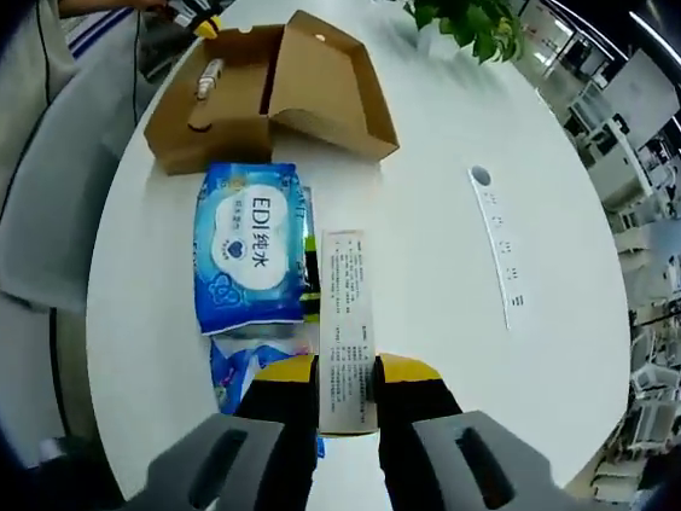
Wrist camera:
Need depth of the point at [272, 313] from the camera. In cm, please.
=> 21.0 centimeters, roughly.
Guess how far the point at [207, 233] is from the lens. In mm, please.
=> 222 millimeters from the camera.
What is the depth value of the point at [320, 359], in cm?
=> 11.4 centimeters.
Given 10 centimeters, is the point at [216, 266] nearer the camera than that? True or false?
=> False
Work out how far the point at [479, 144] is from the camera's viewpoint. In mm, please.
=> Its depth is about 393 millimeters.
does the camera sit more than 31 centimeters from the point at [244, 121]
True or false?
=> False
